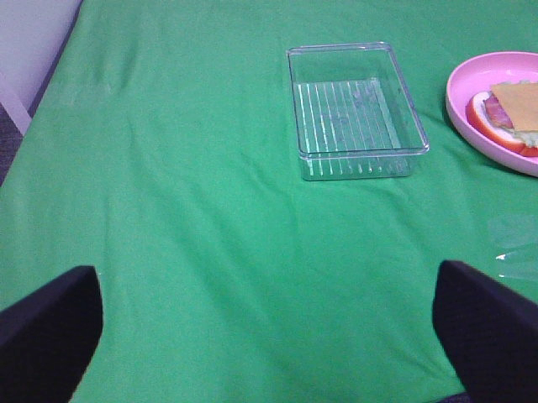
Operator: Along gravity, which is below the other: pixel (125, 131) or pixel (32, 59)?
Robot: Pixel (125, 131)
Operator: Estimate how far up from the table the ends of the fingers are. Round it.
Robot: 24 cm
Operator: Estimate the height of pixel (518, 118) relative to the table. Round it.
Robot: 3 cm
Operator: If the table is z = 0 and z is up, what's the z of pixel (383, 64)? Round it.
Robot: 3 cm
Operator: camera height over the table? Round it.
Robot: 36 cm
